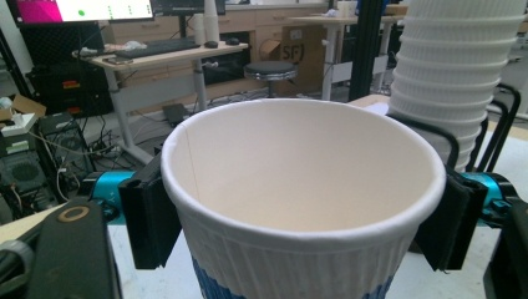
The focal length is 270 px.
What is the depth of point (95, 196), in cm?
7.7
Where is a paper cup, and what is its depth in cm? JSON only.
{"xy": [301, 213], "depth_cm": 11.0}
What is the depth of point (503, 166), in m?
0.39
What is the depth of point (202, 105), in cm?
198.0
